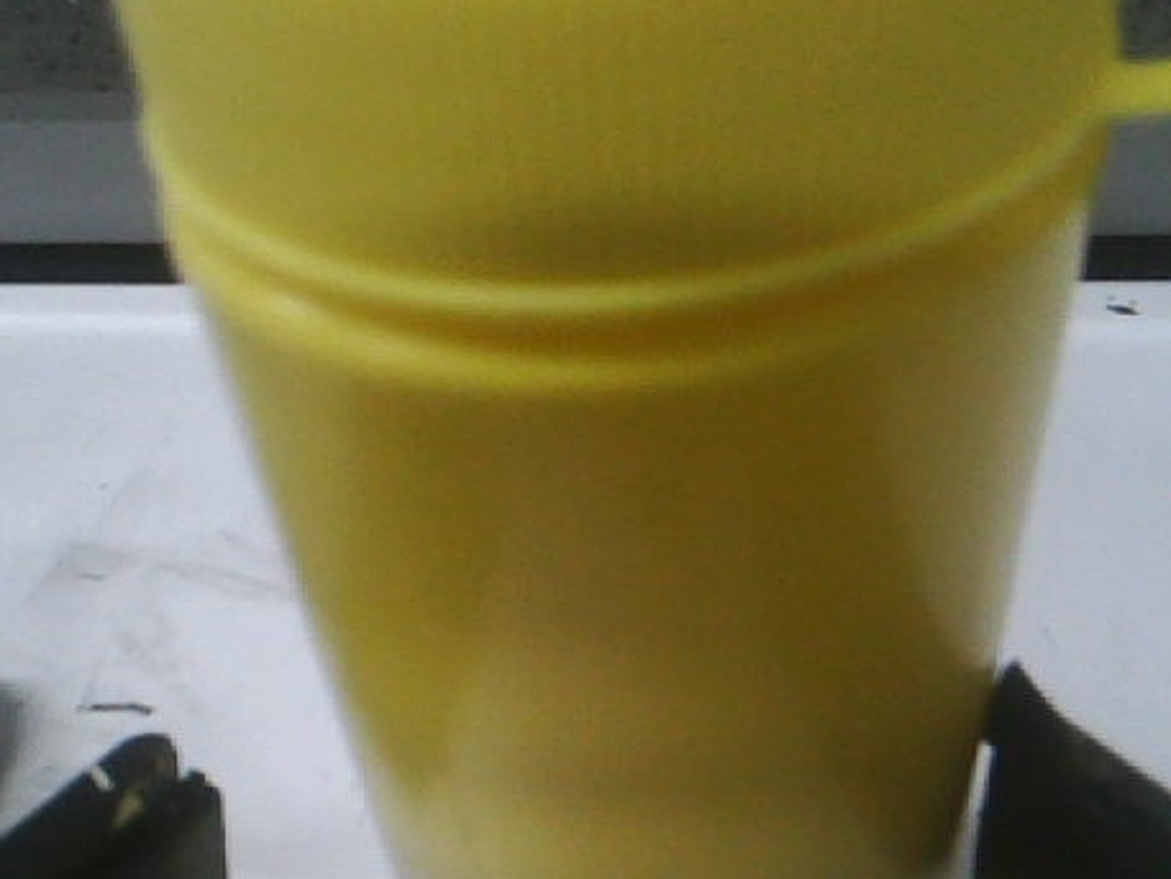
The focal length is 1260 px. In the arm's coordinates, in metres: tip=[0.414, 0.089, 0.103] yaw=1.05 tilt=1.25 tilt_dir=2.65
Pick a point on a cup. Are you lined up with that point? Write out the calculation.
Cup: at (629, 229)
Going straight down, the gripper lands at: (598, 816)
Error right in the picture: about 0.008 m
Error up in the picture: about 0.001 m
Picture right, in the arm's axes = (cos(yaw), sin(yaw)) = (cos(1.05), sin(1.05)) = (0.498, 0.867)
Picture up, in the arm's axes = (-sin(yaw), cos(yaw)) = (-0.867, 0.498)
Move = error right * picture right + error up * picture up = 0.008 * (0.498, 0.867) + 0.001 * (-0.867, 0.498) = (0.003, 0.007) m
Goal = tip + move = (0.414, 0.089) + (0.003, 0.007) = (0.417, 0.096) m
Length of the move = sqrt(0.003^2 + 0.007^2) = 0.008 m
Lined up (within 0.02 m)? 0.008 < 0.02, so yes
